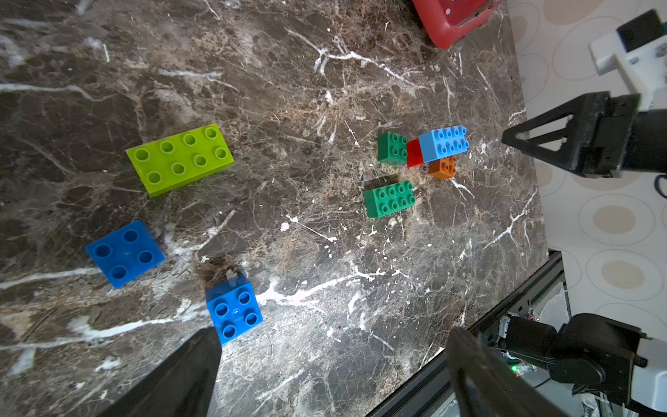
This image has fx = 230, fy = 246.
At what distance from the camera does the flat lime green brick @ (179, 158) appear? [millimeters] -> 175 mm
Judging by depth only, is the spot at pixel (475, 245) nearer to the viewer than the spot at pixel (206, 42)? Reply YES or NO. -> NO
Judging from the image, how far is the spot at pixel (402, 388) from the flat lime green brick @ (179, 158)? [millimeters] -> 346 mm
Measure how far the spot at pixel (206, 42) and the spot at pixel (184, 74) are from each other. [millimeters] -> 37 mm
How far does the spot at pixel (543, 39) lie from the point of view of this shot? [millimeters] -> 533 mm
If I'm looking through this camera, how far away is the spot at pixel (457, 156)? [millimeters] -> 389 mm
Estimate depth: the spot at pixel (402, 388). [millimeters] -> 298 mm
